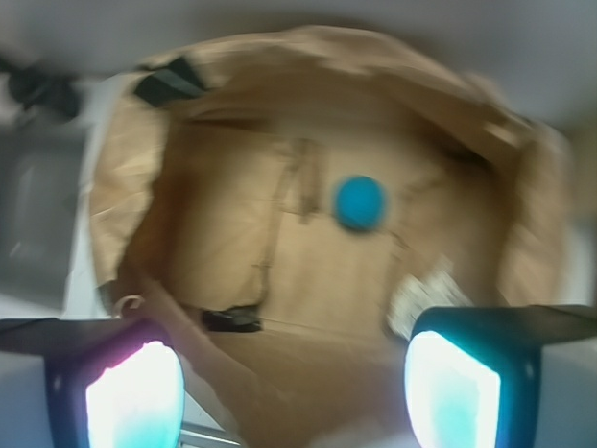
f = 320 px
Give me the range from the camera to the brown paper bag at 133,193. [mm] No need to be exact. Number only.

160

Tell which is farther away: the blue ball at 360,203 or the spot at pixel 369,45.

blue ball at 360,203

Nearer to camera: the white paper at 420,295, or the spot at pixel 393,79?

spot at pixel 393,79

